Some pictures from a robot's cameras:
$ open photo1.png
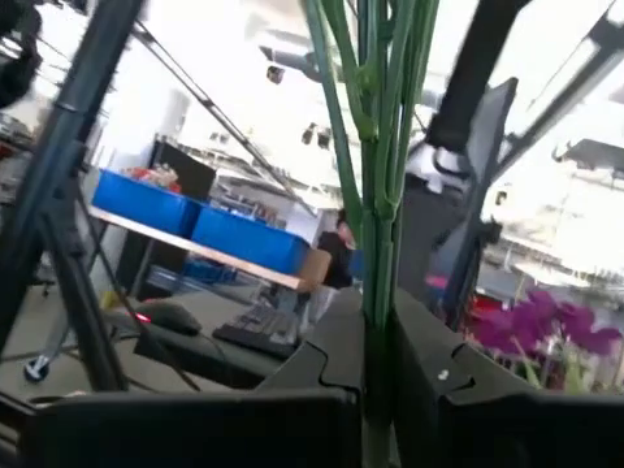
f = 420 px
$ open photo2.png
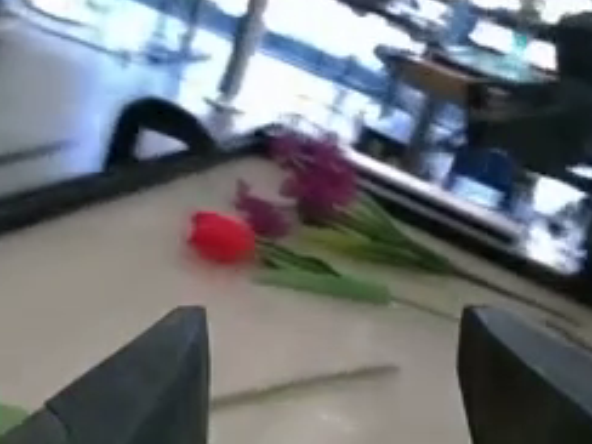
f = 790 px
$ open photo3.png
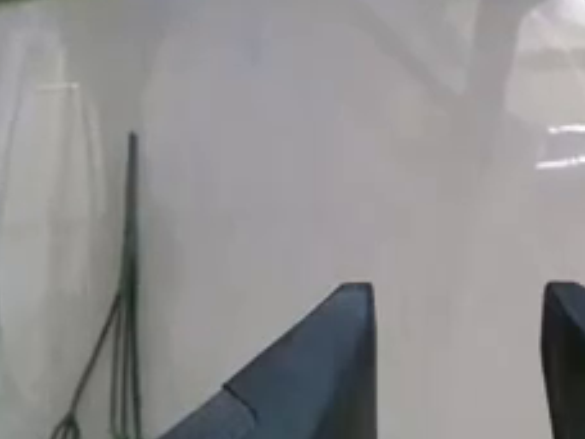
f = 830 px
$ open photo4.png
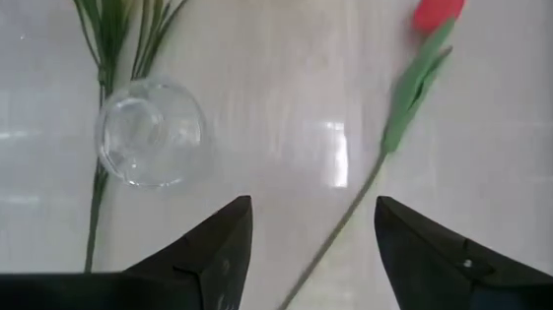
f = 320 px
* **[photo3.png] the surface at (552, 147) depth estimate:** 46 centimetres
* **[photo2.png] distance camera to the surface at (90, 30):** 462 centimetres
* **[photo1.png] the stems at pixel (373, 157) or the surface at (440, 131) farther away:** The surface at (440, 131)
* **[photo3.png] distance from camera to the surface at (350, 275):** 38 centimetres
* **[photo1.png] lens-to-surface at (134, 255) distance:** 284 centimetres
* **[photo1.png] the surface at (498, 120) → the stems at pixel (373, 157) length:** 67 centimetres
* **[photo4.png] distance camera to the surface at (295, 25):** 28 centimetres
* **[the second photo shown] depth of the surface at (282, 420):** 42 centimetres
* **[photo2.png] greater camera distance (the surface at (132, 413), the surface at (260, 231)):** The surface at (260, 231)
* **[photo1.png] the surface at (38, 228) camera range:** 40 centimetres
